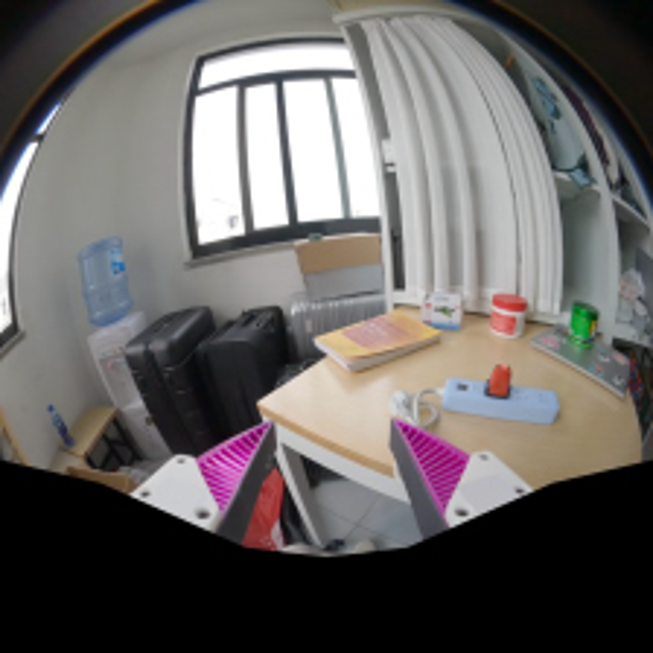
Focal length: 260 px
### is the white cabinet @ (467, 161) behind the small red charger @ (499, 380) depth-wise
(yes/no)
Yes

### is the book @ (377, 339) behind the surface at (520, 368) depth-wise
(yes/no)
Yes

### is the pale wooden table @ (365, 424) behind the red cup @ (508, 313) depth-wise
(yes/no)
No

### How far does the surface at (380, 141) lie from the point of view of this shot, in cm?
Approximately 63.0 centimeters

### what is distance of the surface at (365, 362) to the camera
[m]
Approximately 0.453 meters

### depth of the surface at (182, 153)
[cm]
Approximately 98.4 centimeters

